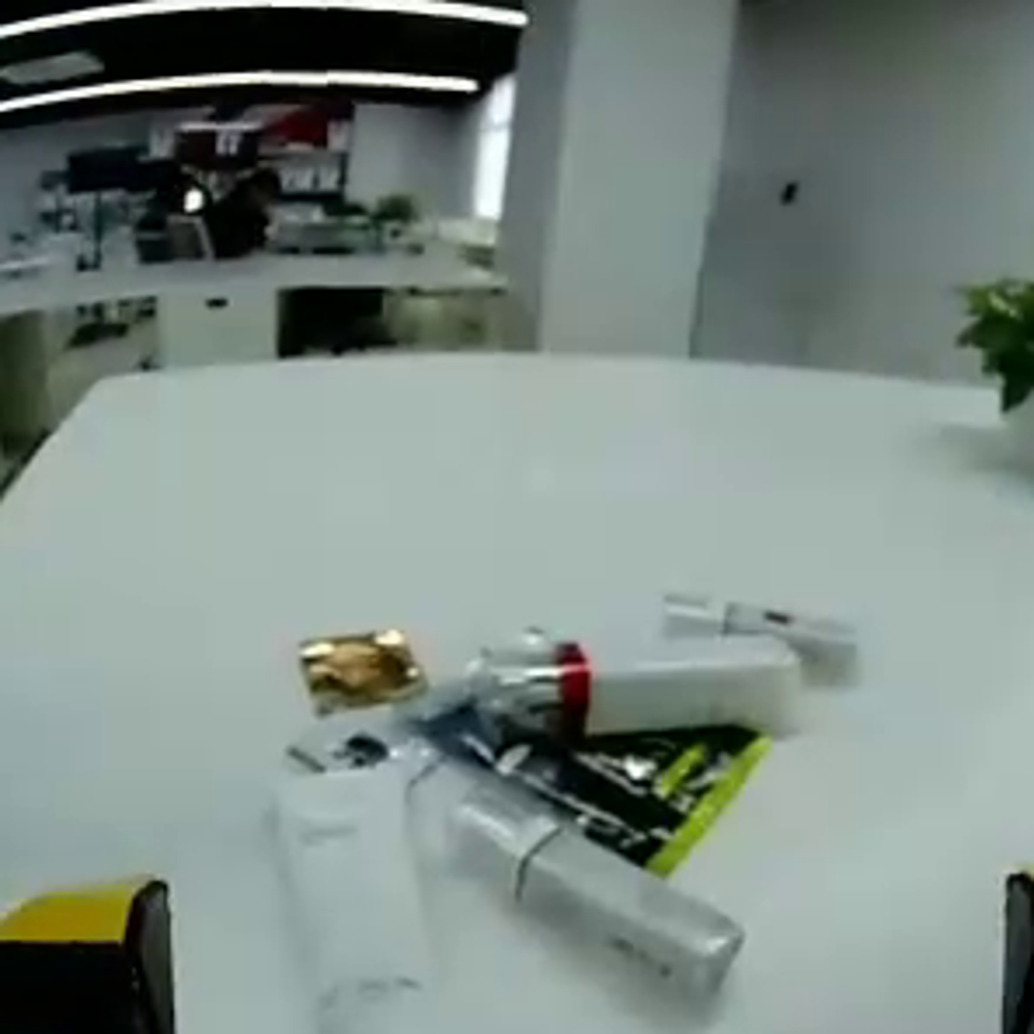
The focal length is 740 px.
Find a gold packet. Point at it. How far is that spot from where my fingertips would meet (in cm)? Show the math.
Where the fingertips would meet: at (551, 856), depth: about 12.4 cm
Gold packet: at (367, 670), depth: about 39.1 cm
Ahead = object depth - fingertip depth = 39.1 - 12.4 = 26.7 cm
Right of the fingertips: about -10.6 cm
Down from the fingertips: about 0.3 cm
Straight-line distance = sqrt(ahead^2 + right^2 + down^2) = sqrt(26.7^2 + (-10.6)^2 + 0.3^2) = 28.7 cm
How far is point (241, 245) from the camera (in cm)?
294.3
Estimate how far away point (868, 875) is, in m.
0.289
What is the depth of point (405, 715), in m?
0.361
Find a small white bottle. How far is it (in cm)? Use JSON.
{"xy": [708, 680], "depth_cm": 36.0}
